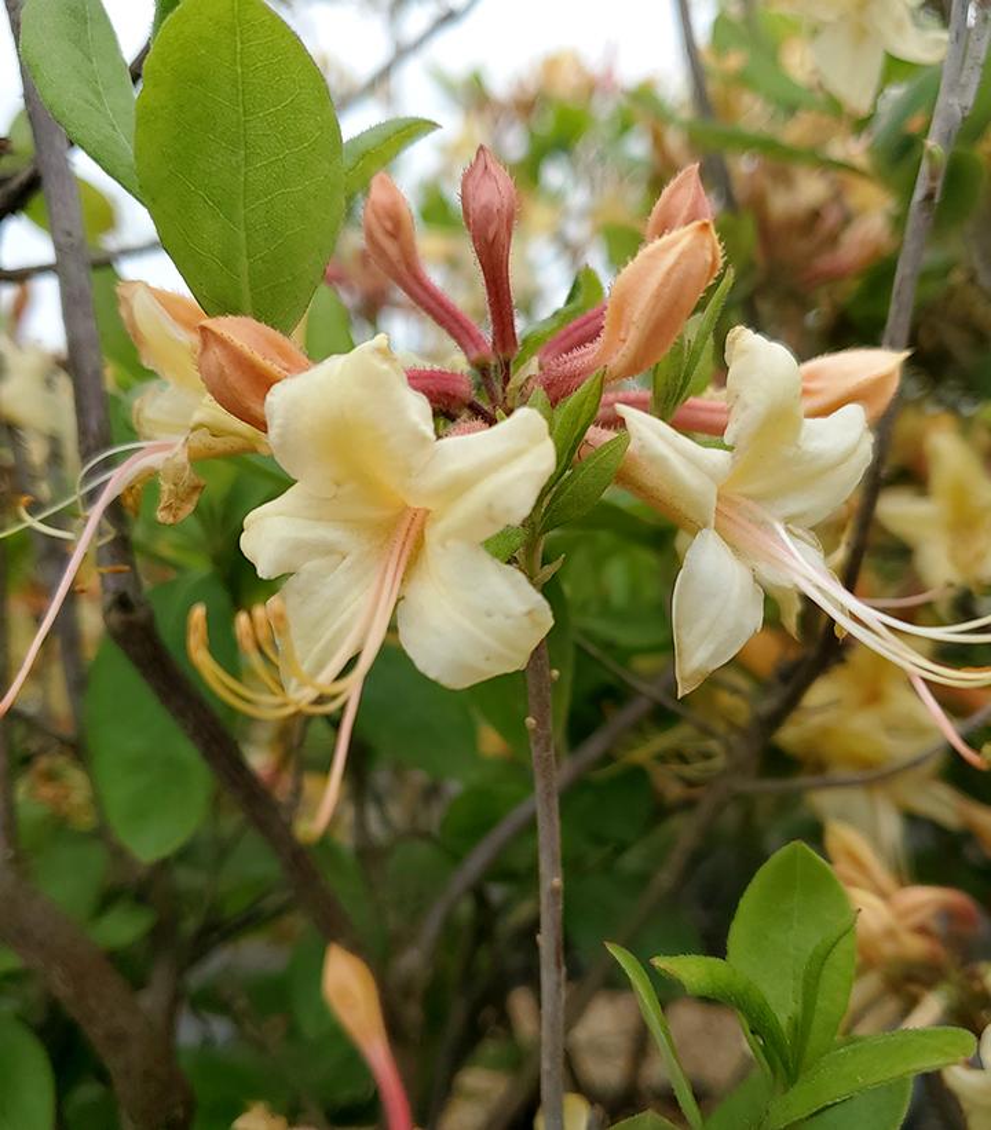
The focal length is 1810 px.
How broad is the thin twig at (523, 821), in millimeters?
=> 4 mm
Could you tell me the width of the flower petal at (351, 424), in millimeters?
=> 20 mm
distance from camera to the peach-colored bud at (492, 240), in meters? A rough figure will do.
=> 0.25 m
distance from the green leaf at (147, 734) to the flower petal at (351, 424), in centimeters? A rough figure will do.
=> 12 cm
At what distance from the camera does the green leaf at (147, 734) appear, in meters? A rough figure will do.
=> 0.32 m
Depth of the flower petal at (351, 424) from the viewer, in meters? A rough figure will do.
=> 0.22 m
